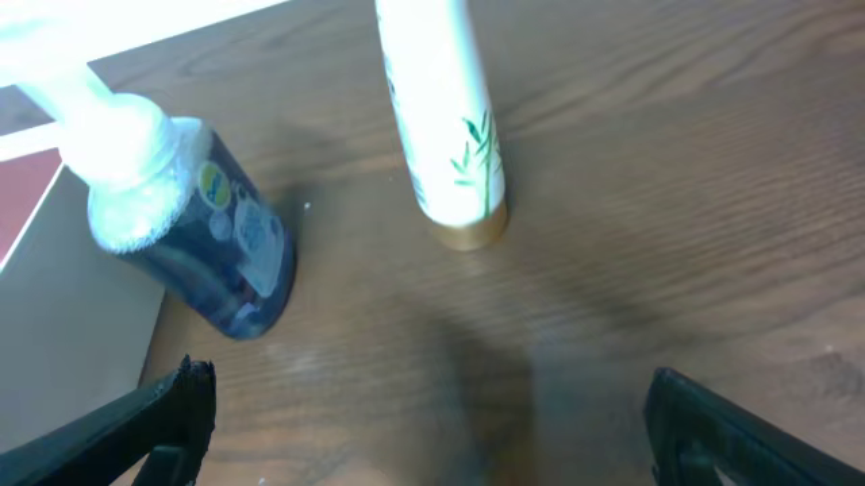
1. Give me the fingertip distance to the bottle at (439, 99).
122 millimeters
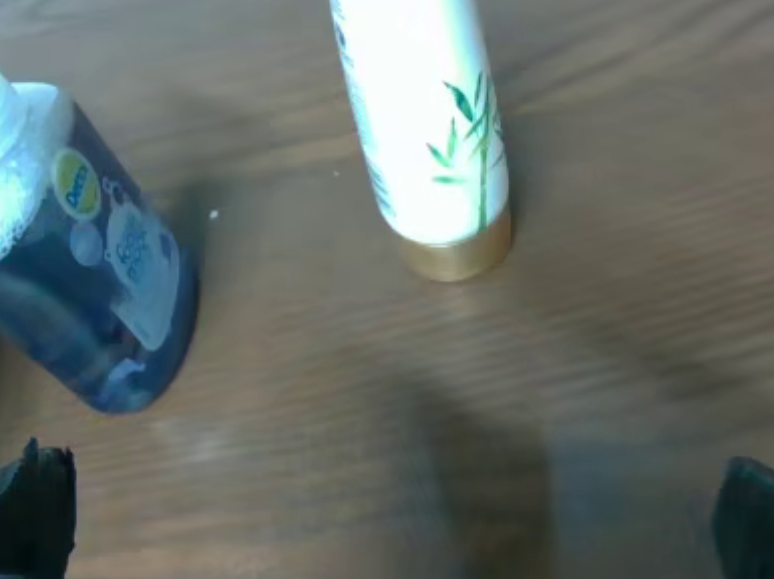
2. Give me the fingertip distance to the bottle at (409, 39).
123 millimeters
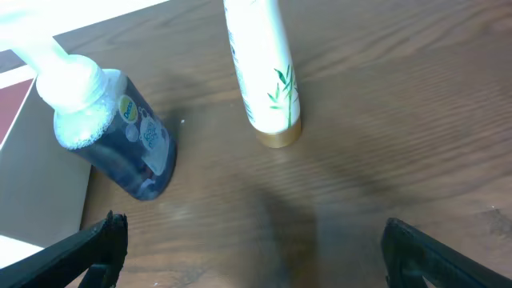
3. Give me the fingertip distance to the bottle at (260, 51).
123 millimeters
